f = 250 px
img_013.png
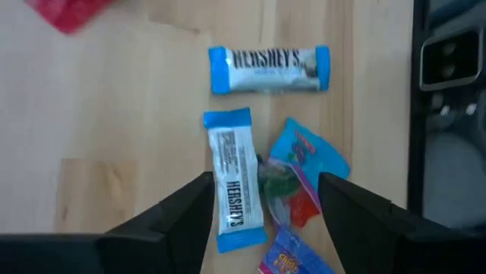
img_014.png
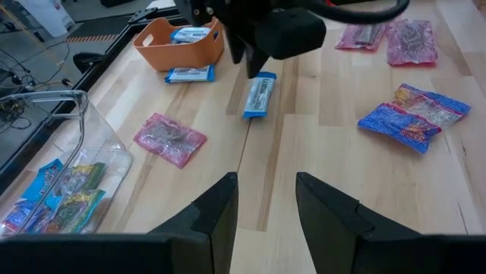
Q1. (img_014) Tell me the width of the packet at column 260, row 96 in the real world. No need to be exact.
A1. around 31 millimeters

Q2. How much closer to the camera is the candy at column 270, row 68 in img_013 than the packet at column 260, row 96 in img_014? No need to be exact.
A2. 168 millimeters

